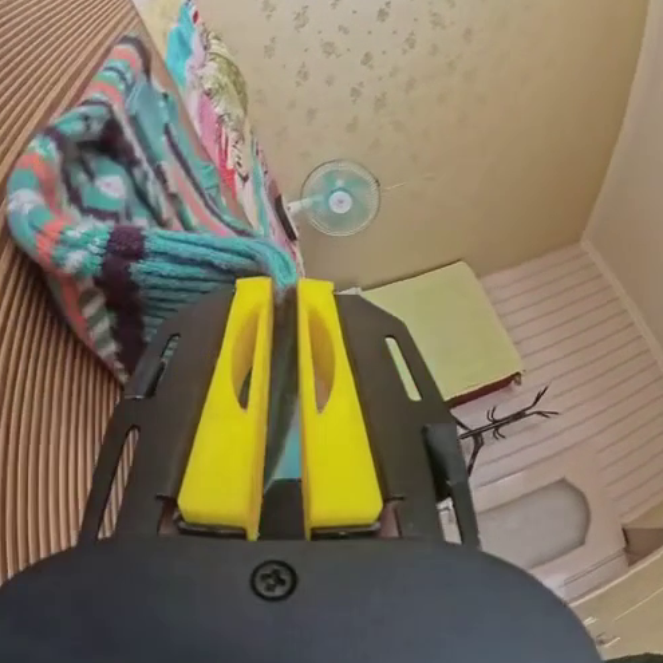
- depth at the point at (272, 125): 1.8 m
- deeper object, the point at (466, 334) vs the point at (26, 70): the point at (466, 334)
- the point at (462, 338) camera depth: 3.0 m
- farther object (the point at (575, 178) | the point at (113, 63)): the point at (575, 178)
